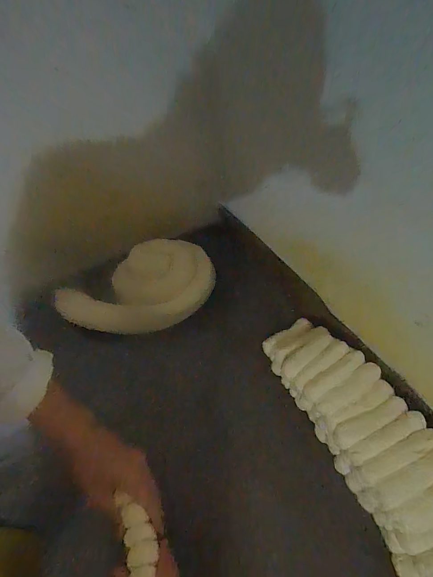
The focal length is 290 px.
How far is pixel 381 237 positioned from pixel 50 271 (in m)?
0.76

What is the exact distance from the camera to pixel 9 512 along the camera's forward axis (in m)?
0.39

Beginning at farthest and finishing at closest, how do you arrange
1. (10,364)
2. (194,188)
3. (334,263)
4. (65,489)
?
(334,263), (194,188), (65,489), (10,364)

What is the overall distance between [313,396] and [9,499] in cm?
46.0

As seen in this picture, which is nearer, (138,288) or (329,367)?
(329,367)

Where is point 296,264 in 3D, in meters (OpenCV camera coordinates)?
(0.226, -0.067, 0.823)

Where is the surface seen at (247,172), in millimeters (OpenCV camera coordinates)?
(56, -215, 541)

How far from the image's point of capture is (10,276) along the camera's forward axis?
640 millimetres

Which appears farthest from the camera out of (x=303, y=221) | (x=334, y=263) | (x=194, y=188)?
(x=334, y=263)

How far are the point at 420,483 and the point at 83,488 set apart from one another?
0.46 m

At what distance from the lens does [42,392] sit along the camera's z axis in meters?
0.38

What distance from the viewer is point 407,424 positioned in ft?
1.38

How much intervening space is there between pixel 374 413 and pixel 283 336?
0.21 m

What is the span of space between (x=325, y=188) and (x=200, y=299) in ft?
1.19

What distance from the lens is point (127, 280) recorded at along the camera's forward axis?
701 mm

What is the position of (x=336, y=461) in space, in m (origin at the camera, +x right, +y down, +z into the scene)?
(0.192, 0.278, 0.469)

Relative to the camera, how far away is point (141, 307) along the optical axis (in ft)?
2.29

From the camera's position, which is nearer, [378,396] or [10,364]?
[10,364]

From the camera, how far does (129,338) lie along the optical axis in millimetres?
691

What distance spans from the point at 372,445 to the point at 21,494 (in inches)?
19.39

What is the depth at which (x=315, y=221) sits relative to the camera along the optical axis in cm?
68.3

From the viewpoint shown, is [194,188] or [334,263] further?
[334,263]

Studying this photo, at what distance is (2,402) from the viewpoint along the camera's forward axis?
36.5 centimetres
